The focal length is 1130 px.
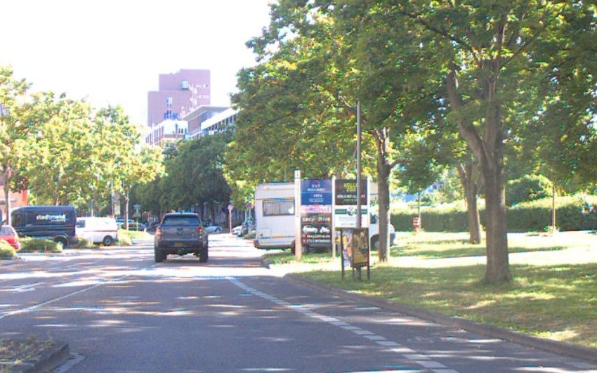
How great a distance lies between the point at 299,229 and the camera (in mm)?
41846

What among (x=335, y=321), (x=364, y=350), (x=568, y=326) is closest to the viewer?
(x=364, y=350)

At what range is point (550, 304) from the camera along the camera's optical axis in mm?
19142

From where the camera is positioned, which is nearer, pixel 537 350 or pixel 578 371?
pixel 578 371

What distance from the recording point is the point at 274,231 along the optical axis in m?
46.4

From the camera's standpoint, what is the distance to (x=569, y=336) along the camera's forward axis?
1505 centimetres

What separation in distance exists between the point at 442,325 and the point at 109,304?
7018 millimetres

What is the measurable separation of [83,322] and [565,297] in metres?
8.95

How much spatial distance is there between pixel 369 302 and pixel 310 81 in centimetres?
1248

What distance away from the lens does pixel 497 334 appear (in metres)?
15.8

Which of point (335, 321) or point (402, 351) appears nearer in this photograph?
point (402, 351)

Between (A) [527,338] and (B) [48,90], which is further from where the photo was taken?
(B) [48,90]

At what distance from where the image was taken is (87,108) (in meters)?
74.3

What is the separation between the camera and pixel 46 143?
60.2 meters

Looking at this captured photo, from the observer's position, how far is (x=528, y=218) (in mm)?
67571

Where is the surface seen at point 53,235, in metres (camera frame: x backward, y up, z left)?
(-64.11, -2.65, 13.77)

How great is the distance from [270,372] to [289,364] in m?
0.75

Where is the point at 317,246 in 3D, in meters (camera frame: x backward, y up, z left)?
(-46.55, -2.34, -0.81)

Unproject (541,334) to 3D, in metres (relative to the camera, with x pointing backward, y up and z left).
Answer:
(-14.87, -1.86, -3.21)

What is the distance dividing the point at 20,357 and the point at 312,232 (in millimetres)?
30483

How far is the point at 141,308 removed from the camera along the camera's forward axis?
20416mm

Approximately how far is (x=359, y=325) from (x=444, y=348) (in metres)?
3.14

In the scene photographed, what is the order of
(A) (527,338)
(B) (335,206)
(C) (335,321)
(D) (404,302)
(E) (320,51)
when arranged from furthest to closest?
(B) (335,206)
(E) (320,51)
(D) (404,302)
(C) (335,321)
(A) (527,338)
